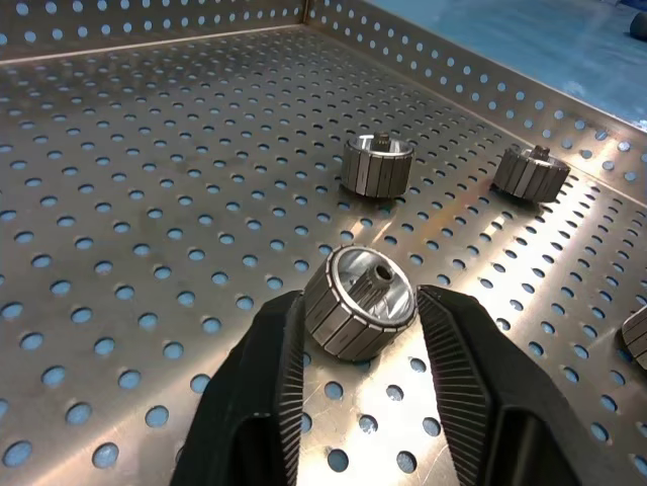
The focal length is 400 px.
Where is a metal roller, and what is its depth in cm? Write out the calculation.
Location: (360, 296)
Opposite edges: (317, 341), (395, 264)
Size in the image = √((395 - 317)² + (341 - 264)²) = 110 px
True size ≈ 4.0 cm
Depth = focal length × true size / size in the image = 400 × 4.0 / 110 = 14.5 cm
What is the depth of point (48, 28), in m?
0.25
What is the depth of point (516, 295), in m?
0.20
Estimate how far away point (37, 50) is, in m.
0.24
